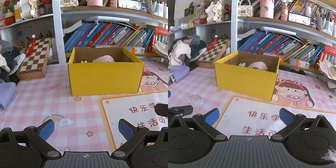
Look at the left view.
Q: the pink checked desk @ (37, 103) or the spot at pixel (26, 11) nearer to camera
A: pink checked desk @ (37, 103)
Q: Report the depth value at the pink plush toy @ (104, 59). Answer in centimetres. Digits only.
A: 46.4
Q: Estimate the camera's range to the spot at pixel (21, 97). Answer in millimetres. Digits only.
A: 399
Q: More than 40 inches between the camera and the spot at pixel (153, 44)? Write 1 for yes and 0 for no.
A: 0
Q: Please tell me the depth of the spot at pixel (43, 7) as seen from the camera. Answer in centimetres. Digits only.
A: 56.0
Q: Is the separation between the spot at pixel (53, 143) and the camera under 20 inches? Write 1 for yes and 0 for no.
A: 1
